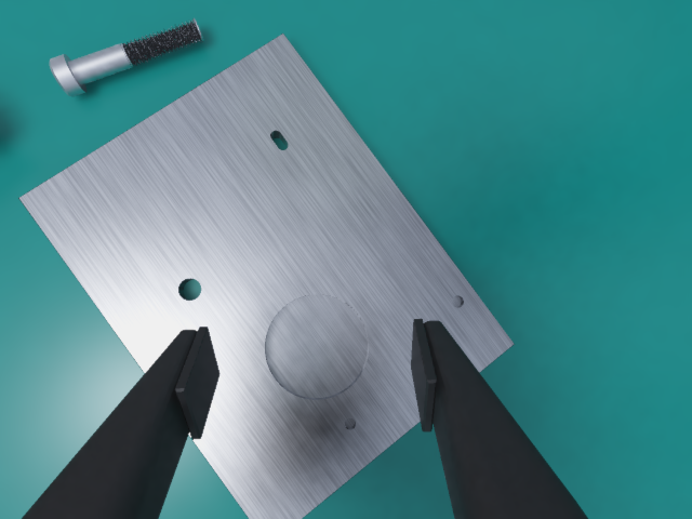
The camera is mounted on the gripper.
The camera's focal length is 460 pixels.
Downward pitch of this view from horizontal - 81°
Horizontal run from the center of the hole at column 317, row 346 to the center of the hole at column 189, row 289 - 56 millimetres
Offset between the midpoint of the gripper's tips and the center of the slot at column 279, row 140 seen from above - 82 millimetres
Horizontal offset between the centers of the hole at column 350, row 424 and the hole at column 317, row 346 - 34 millimetres
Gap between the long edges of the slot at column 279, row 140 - 5 millimetres
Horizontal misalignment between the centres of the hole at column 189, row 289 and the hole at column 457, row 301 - 111 millimetres
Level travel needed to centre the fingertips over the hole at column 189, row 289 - 51 millimetres
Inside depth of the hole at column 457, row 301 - 3 millimetres
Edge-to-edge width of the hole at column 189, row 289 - 9 millimetres
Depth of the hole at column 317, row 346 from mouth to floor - 4 millimetres
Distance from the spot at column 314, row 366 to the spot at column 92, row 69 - 151 millimetres
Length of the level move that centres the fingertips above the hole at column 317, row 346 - 6 millimetres
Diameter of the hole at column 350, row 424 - 5 millimetres
